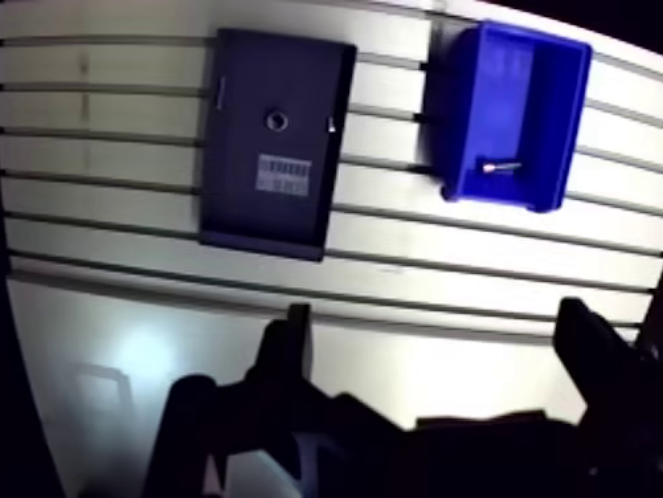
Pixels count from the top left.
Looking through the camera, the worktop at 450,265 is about 0.532 m away.
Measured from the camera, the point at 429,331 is 0.554 m away.
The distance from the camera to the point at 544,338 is 0.558 m.
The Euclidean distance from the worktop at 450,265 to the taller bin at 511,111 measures 0.174 m.
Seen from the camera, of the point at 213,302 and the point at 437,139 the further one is the point at 213,302.
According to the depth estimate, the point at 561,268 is 0.525 m from the camera.
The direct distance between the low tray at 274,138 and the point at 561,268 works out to 0.338 m.
